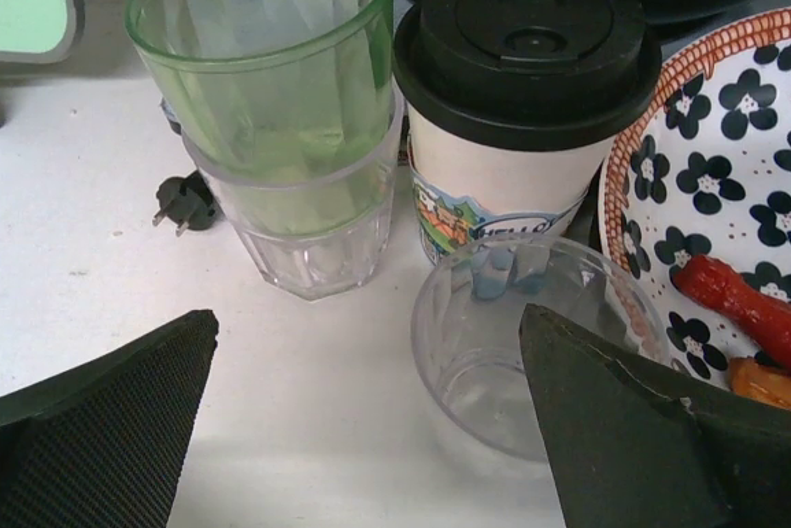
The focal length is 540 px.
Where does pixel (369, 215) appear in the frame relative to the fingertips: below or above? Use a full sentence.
Pixel (369, 215) appears above the fingertips in the frame.
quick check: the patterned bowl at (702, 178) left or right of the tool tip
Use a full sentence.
Relative to the end effector, the patterned bowl falls on the right.
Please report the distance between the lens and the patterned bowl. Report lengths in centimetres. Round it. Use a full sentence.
The camera sees the patterned bowl at a depth of 23 centimetres.
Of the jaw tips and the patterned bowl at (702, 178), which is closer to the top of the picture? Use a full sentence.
The patterned bowl at (702, 178) is closer to the top edge than the jaw tips.
